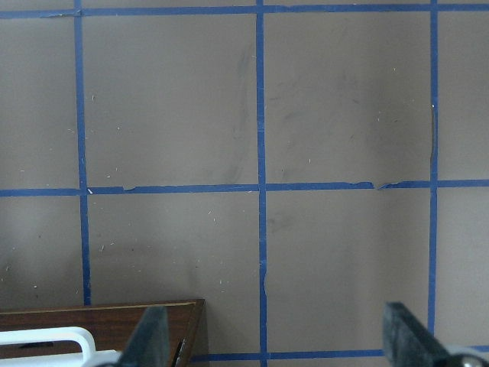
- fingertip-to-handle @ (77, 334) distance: 27.5 cm
